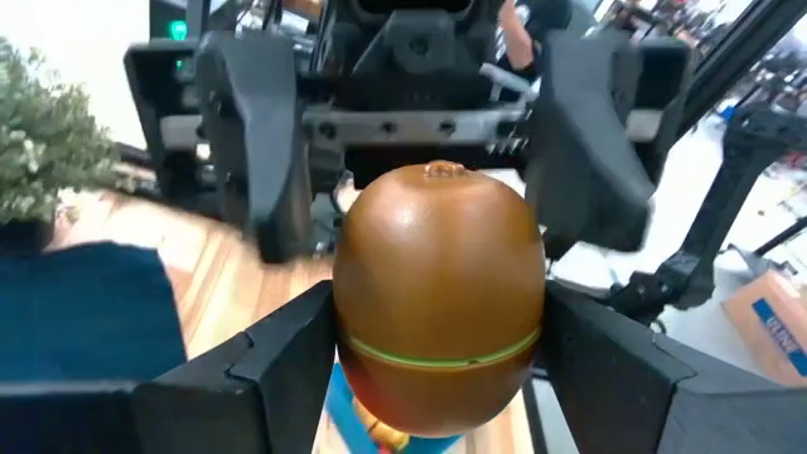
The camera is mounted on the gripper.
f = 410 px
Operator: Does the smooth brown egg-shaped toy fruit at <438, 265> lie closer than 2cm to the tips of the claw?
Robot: no
